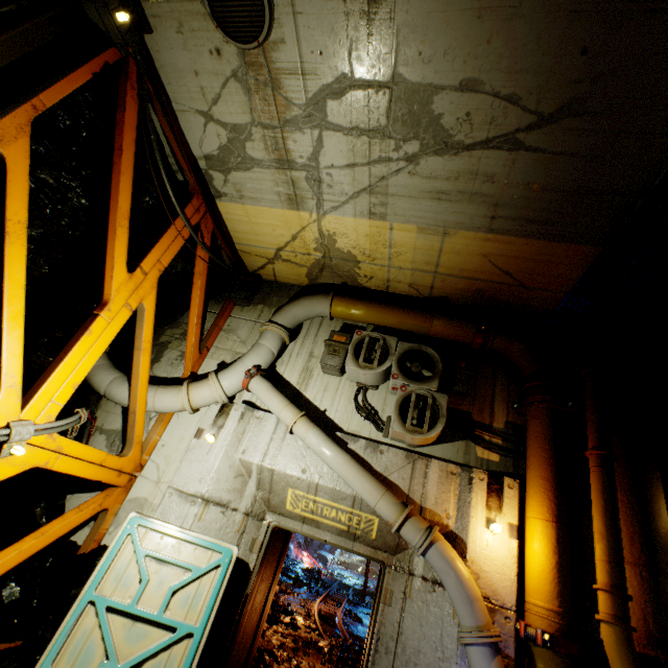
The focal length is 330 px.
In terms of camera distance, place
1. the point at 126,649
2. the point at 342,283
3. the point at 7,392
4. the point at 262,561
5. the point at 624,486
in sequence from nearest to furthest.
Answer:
the point at 7,392 < the point at 126,649 < the point at 624,486 < the point at 262,561 < the point at 342,283

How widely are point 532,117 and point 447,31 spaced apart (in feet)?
4.34

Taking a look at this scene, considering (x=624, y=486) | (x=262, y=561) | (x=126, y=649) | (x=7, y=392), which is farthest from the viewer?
(x=262, y=561)

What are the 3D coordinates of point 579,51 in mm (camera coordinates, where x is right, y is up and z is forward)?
(2386, 2741, 3242)

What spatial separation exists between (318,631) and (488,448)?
7873 mm

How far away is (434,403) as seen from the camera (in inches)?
217

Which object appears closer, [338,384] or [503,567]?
[503,567]

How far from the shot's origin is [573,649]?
3.68 m

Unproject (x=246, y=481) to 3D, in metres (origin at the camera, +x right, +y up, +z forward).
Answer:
(-1.45, -2.46, 5.56)

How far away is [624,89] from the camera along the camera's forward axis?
337 cm

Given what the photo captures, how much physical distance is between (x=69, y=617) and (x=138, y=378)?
9.88ft

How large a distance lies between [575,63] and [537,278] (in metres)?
3.08

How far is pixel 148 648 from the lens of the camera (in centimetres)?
388

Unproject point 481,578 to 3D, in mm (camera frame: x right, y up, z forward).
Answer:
(1909, -3163, 4316)

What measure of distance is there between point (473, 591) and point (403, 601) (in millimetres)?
1155

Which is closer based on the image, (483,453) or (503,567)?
(503,567)

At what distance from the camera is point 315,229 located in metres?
6.19

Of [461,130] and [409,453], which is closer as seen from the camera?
[461,130]

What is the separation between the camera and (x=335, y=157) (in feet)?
16.1

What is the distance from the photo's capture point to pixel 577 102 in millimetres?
3568

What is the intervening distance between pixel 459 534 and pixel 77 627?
4.83m

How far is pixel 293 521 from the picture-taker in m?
5.47

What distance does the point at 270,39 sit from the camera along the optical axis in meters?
3.91
